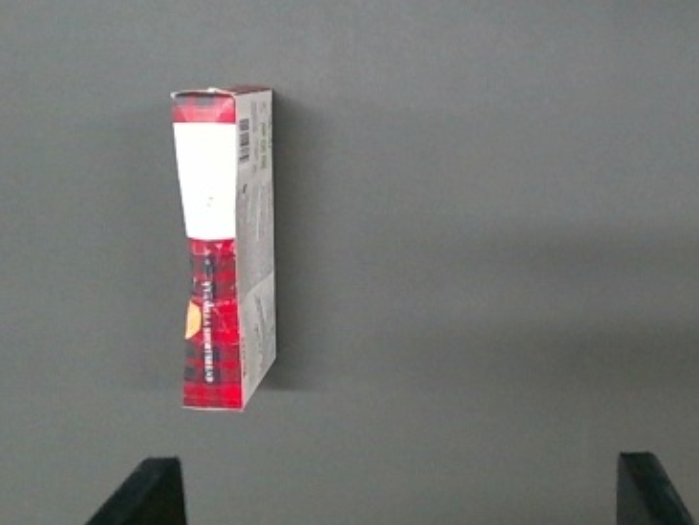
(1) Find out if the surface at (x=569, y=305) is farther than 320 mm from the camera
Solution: Yes
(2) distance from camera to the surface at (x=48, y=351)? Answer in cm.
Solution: It's about 60.1 cm away.
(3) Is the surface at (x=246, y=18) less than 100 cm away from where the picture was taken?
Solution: Yes
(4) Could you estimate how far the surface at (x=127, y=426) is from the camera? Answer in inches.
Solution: Maybe 24.0 in.
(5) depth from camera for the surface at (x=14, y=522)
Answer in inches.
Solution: The depth is 25.3 in.
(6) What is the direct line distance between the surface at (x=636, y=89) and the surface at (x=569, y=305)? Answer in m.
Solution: roughly 0.166 m
